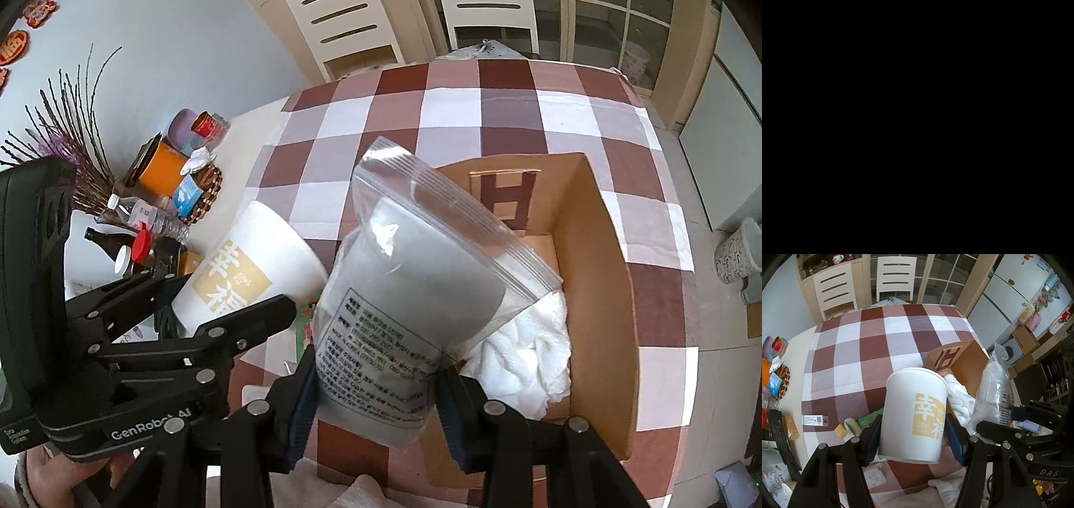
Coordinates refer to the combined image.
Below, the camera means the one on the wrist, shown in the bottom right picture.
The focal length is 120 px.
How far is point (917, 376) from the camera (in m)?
0.100
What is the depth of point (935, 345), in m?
0.458
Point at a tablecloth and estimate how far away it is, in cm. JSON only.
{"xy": [871, 352], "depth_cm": 40.3}
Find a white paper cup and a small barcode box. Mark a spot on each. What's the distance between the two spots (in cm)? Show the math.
White paper cup: pixel (916, 410), depth ≈ 8.8 cm
Small barcode box: pixel (814, 420), depth ≈ 25.6 cm
Offset in the image plane ≈ 31.6 cm
Depth offset = 25.6 − 8.8 = 16.8 cm
Straight-line distance = √(offset in the image plane² + depth offset²) = √(31.6² + 16.8²) = 35.8 cm
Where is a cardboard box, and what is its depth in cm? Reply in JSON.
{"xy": [968, 363], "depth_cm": 34.7}
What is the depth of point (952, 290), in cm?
140.2
